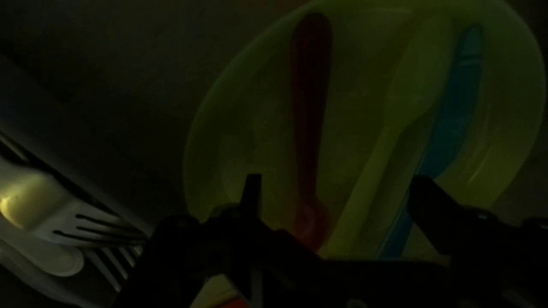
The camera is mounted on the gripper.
Relative to the camera, the red spoon @ (309, 128) sits at a depth of 0.160 metres.
The yellow spoon @ (389, 128) sits 0.170 metres from the camera.
Measured from the camera, the closer of the blue utensil @ (445, 132) and point (180, 114) is point (180, 114).
The distance from the camera to point (3, 39) is 0.118 metres.
Measured from the camera, the yellow plate @ (252, 124) is 0.157 metres away.
Point (0, 262) sits 0.169 metres from the camera.
Point (23, 295) lies at roughly 0.178 metres from the camera.
Point (518, 105) sits 0.167 metres from the camera.
